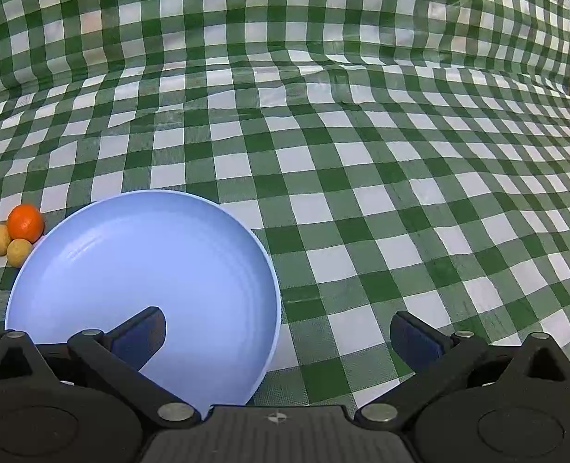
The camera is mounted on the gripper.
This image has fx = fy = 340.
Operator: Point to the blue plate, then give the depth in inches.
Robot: column 143, row 272, 9.5 inches
